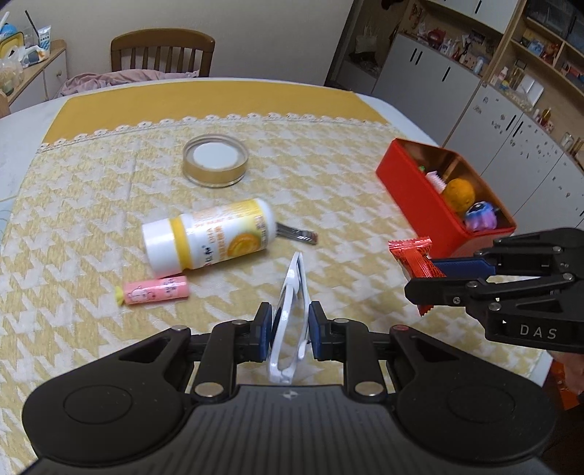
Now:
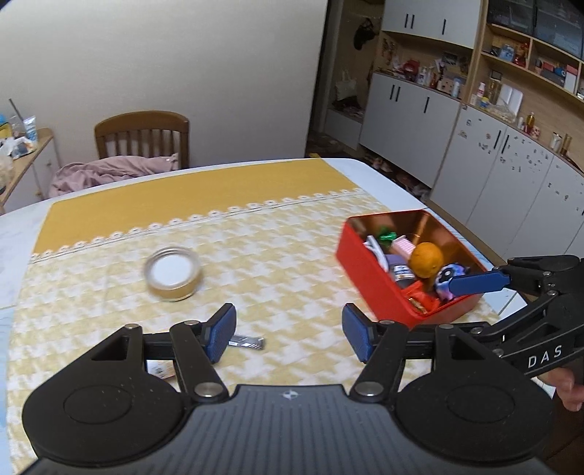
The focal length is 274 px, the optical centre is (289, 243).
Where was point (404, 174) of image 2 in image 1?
hidden
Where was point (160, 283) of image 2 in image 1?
[202, 165]
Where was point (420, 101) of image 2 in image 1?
[440, 69]
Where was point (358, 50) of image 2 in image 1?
[385, 10]
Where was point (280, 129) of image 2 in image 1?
[301, 66]
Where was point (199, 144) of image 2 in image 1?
[217, 68]
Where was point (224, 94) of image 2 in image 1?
[252, 23]
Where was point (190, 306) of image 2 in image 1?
[234, 194]
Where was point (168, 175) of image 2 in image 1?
[200, 79]
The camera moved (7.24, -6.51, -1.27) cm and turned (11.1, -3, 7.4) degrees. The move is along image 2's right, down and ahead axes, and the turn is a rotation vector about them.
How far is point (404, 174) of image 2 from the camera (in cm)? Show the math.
Same point in image 1: hidden, so can't triangulate
Estimated depth ≈ 234.9 cm
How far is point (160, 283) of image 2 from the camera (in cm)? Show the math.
Same point in image 1: (202, 165)
Lens distortion: too large to triangulate
Estimated depth ≈ 30.4 cm
